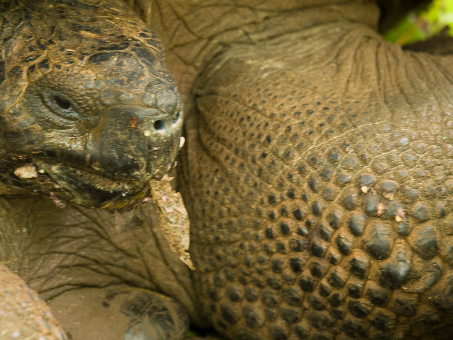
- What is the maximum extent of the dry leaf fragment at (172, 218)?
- roughly 0.048 m
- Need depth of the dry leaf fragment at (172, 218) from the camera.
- roughly 0.488 m
